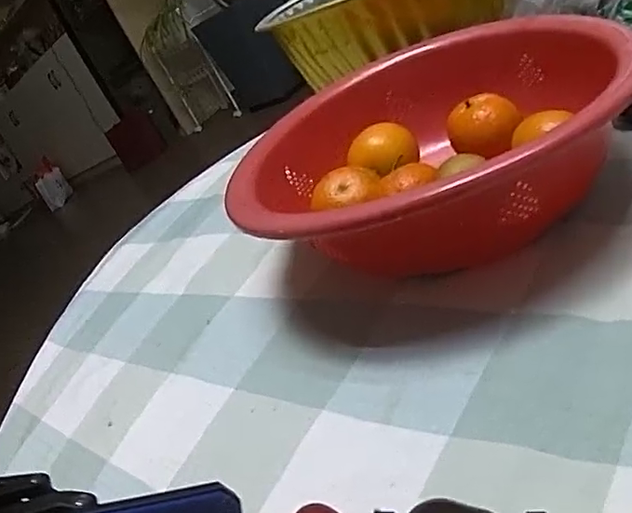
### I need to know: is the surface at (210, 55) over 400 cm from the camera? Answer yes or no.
No.

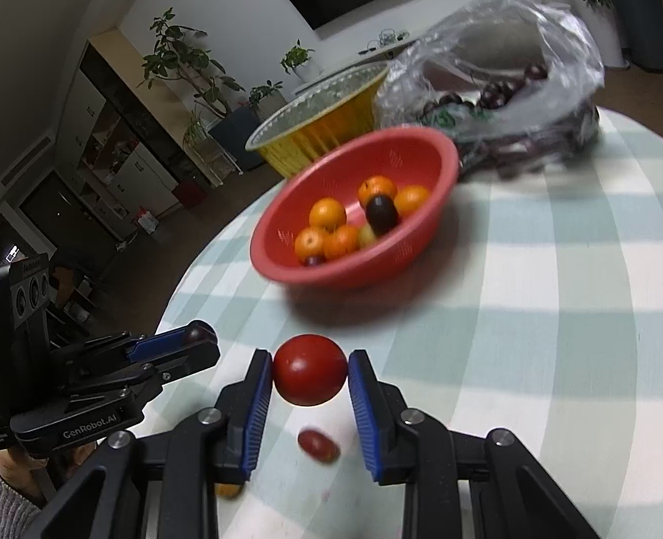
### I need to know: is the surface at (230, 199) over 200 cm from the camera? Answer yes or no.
Yes.

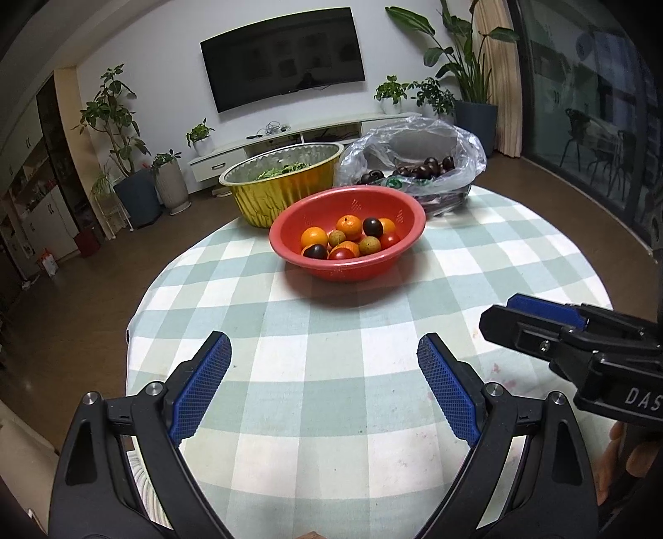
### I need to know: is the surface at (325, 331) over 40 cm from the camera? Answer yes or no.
No.

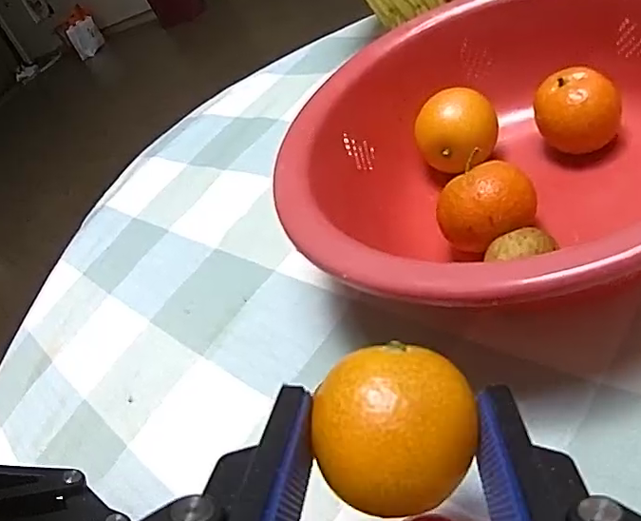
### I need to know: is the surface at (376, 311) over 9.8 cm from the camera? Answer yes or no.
Yes.

